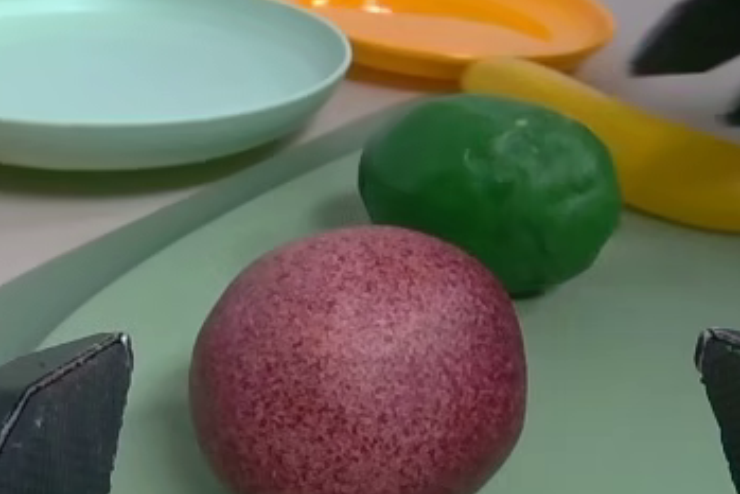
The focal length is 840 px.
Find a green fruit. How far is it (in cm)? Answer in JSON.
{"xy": [495, 177], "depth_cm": 21.8}
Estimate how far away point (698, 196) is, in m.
0.280
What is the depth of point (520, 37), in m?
0.458
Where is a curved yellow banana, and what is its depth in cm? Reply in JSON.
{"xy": [696, 179], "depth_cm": 27.9}
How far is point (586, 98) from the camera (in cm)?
30.5
